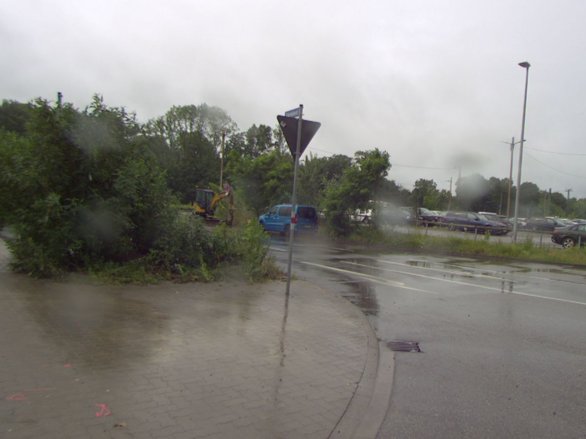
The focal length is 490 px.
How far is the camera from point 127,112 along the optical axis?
9.89 metres

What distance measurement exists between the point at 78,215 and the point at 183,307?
302 centimetres

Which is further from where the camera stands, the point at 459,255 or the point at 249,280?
the point at 459,255

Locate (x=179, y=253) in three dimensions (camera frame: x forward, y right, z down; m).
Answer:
(10.01, -2.29, 0.67)

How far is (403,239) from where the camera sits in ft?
79.4

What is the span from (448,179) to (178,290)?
72.8 metres

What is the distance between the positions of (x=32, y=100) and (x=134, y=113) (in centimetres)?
190

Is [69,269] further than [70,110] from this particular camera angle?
No

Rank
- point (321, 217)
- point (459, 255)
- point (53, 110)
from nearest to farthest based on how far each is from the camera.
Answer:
point (53, 110) → point (459, 255) → point (321, 217)

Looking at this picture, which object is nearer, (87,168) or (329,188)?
(87,168)

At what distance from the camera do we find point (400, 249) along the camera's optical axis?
79.1ft

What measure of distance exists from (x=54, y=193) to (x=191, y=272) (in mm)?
2740

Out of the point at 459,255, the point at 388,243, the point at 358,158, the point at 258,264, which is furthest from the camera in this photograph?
the point at 358,158

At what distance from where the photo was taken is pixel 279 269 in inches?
440

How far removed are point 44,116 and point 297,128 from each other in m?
4.32

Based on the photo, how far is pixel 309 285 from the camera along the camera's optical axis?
9544 mm

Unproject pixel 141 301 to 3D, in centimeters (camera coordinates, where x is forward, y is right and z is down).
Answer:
(708, -215, 113)

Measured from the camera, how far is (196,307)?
6925 millimetres

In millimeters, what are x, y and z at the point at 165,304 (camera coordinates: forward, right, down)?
(7012, -1791, 1167)

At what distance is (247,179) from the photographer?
33.0 metres

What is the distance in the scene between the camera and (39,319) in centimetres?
570

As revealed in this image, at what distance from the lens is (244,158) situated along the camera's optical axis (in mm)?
33980

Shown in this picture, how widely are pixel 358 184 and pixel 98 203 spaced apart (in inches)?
786
